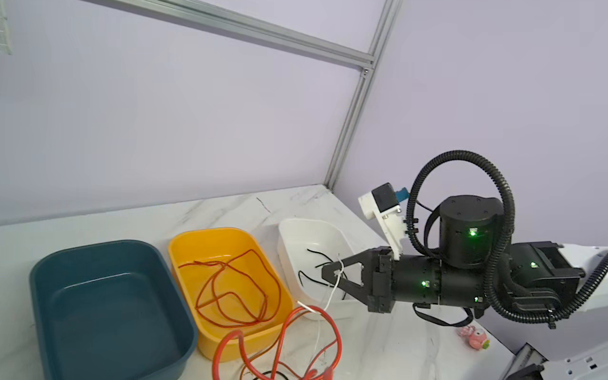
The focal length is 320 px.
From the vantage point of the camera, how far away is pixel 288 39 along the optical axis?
2.544 feet

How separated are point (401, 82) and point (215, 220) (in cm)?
61.8

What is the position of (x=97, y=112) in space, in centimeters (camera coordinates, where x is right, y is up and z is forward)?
(-37.1, 12.7, 63.1)

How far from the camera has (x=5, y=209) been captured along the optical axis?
617 millimetres

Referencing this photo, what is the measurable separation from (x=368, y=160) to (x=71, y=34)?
29.98 inches

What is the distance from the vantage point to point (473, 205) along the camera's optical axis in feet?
1.137

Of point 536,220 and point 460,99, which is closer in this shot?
point 536,220

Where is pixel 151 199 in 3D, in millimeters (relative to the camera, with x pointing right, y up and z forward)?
(-351, -25, 781)

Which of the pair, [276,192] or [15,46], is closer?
[15,46]

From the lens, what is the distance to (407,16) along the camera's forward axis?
2.940ft

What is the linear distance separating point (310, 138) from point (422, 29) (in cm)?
40.5

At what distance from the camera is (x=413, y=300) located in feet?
1.249

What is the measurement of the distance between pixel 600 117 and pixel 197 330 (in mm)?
809

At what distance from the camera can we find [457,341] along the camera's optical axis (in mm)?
661

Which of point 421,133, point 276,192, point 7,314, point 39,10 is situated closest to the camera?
point 7,314

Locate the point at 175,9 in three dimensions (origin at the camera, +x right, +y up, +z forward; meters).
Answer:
(-0.219, 0.290, 0.610)

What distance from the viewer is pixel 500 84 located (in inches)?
28.84

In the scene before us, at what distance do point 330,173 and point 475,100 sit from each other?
0.505m

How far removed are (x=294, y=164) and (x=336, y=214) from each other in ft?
0.642

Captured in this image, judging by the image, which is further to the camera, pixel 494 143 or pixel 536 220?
pixel 494 143

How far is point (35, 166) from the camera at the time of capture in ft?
2.010

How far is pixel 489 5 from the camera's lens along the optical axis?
74.3 cm

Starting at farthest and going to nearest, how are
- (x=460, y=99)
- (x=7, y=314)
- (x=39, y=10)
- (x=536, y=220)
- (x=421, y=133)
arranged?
1. (x=421, y=133)
2. (x=460, y=99)
3. (x=536, y=220)
4. (x=39, y=10)
5. (x=7, y=314)
